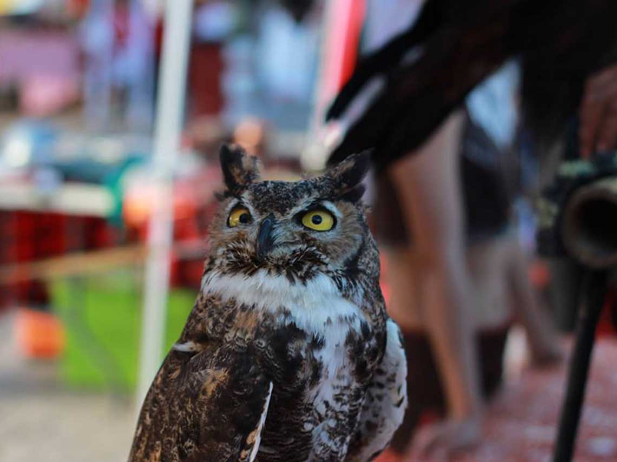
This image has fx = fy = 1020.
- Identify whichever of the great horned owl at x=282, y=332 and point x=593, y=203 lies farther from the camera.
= point x=593, y=203
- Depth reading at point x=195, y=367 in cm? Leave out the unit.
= 79.0
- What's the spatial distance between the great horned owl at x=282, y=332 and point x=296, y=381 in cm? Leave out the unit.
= 4.1
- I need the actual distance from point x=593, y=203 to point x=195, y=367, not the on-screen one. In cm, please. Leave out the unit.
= 47.9
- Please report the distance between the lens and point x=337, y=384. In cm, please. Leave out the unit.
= 81.0
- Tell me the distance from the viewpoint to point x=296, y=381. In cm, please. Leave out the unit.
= 79.1
